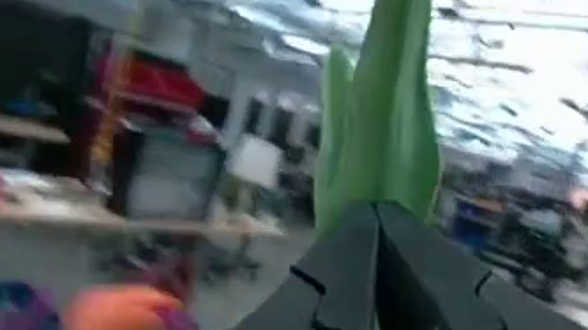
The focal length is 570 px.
The spot at pixel column 203, row 313 has a depth from the camera of 3.82 m.
The spot at pixel column 184, row 228 and the spot at pixel column 267, row 152 are 0.59 m apart.
The camera's distance to the spot at pixel column 143, row 263 comes out to 3.94 m.
